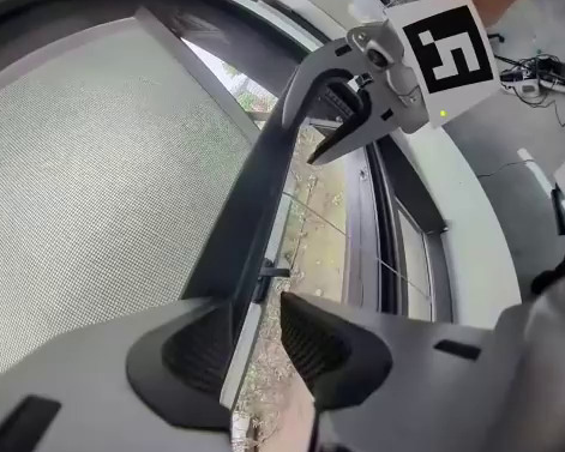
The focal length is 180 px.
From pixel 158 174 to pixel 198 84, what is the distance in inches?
12.61

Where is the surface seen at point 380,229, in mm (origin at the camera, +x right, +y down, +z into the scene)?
(179, 9, 317)

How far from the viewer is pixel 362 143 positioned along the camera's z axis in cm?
16.4

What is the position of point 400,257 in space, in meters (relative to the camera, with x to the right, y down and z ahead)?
(0.199, 0.055, 0.287)

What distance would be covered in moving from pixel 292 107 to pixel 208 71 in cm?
43.6

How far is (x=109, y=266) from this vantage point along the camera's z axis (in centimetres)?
21.6

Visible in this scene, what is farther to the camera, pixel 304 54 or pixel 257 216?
pixel 304 54

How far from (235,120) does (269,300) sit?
54.1 cm

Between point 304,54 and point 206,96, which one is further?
point 206,96

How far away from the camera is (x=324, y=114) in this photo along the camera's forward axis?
18.64 inches

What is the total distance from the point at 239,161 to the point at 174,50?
0.384 meters

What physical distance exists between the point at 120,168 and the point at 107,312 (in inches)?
10.00

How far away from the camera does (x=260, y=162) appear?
13.7cm

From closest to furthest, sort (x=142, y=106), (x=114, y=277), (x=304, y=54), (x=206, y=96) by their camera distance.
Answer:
(x=114, y=277) → (x=142, y=106) → (x=304, y=54) → (x=206, y=96)

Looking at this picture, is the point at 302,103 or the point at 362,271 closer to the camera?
the point at 302,103

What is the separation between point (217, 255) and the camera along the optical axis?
110 mm

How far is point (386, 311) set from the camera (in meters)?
0.241

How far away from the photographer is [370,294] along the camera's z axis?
0.921 ft

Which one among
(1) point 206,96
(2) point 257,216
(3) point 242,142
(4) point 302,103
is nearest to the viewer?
(2) point 257,216

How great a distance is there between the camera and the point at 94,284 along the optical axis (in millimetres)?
191

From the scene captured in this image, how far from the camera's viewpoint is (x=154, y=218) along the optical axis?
0.289m

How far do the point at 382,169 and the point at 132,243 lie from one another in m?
0.537

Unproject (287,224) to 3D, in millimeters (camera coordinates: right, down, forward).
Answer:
(16, -4, 589)
